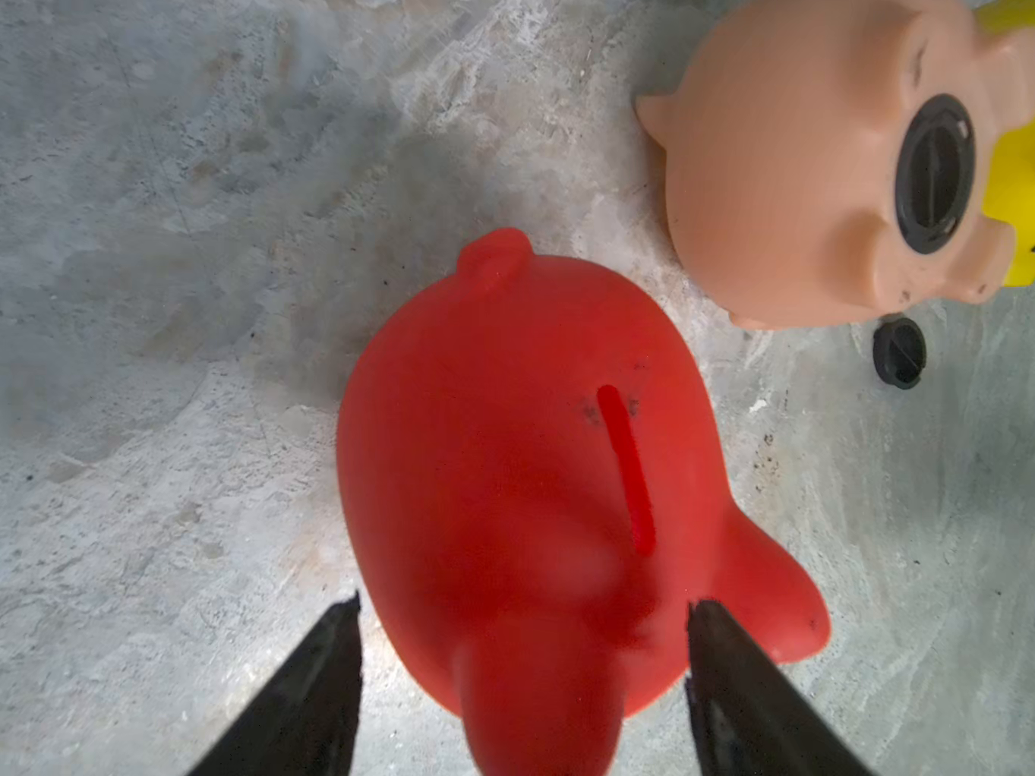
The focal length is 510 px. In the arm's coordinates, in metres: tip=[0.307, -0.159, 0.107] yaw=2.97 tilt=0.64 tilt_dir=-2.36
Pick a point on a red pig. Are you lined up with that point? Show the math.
Red pig: at (515, 455)
Where the gripper would land if it went straight down: (522, 619)
Error right in the picture ≈ 0.001 m
Error up in the picture ≈ 0.027 m
Picture right, in the arm's axes = (cos(yaw), sin(yaw)) = (cos(2.97), sin(2.97)) = (-0.985, 0.171)
Picture up, in the arm's axes = (-sin(yaw), cos(yaw)) = (-0.171, -0.985)
Move = error right × picture right + error up × picture up = 0.001 × (-0.985, 0.171) + 0.027 × (-0.171, -0.985) = (-0.006, -0.026) m
New position = tip + move = (0.307, -0.159) + (-0.006, -0.026) = (0.301, -0.185) m
Distance to move = √((-0.006)² + (-0.026)²) = 0.027 m
Lined up (within 0.02 m)? 0.027 ≥ 0.02, so no
